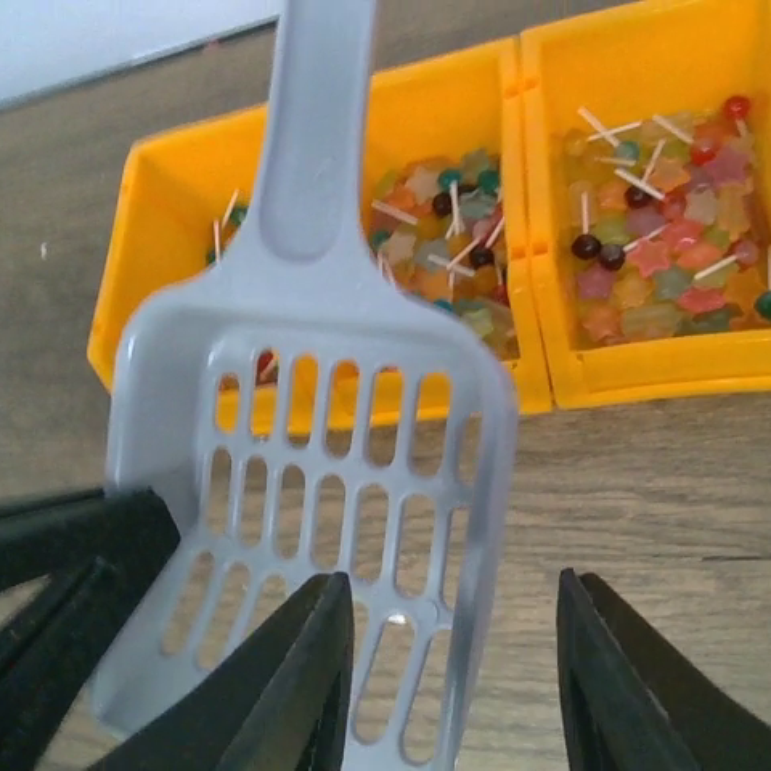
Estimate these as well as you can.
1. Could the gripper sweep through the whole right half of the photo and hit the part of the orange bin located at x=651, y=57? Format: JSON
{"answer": "yes"}
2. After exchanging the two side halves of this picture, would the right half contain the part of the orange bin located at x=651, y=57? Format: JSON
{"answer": "no"}
